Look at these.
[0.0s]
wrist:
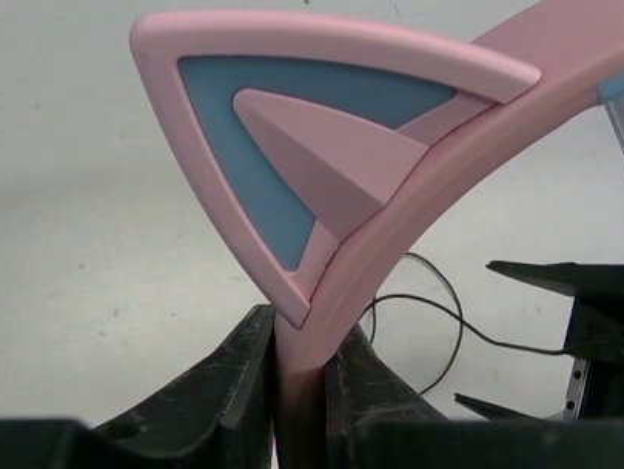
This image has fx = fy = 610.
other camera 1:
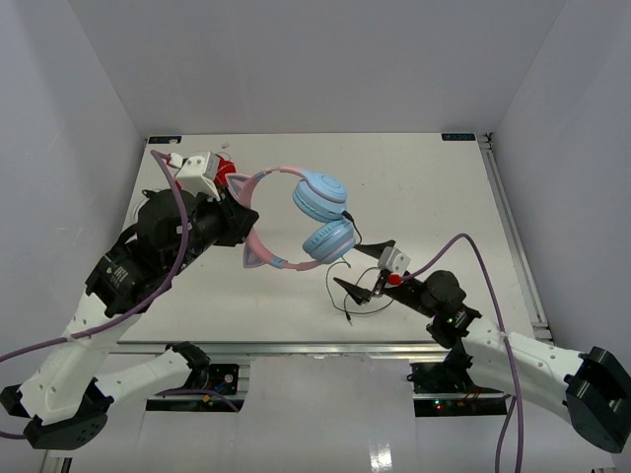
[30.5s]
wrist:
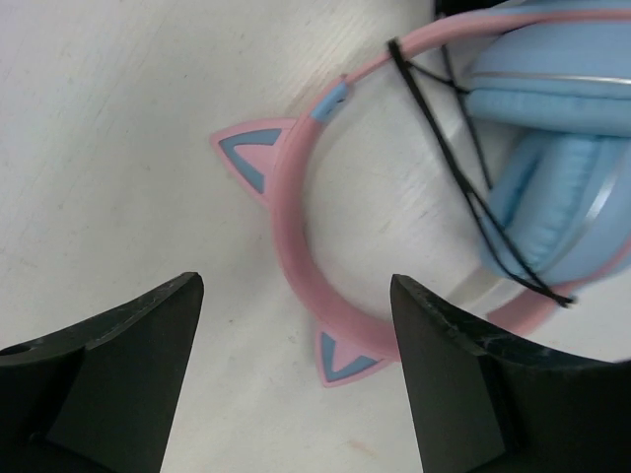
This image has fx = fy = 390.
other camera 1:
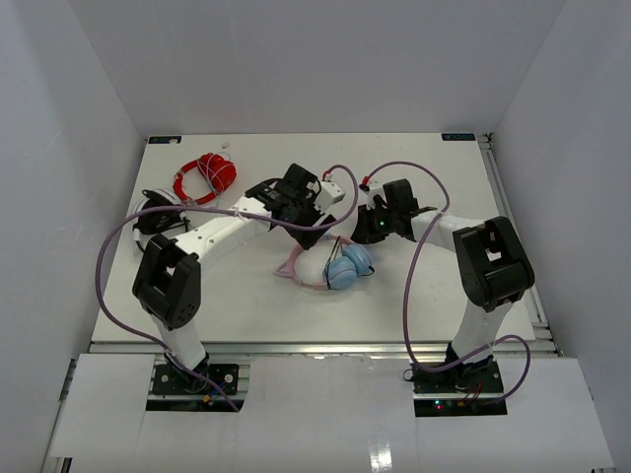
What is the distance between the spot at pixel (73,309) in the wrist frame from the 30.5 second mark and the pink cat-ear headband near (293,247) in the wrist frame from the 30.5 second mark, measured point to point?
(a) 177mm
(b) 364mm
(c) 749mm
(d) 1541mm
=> (a) 177mm
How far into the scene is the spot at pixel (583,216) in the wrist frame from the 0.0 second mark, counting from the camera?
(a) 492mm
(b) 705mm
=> (b) 705mm
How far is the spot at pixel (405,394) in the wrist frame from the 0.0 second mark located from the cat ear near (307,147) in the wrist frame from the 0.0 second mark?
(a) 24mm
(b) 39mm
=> (b) 39mm
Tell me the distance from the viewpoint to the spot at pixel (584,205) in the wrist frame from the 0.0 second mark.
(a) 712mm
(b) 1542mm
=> (a) 712mm
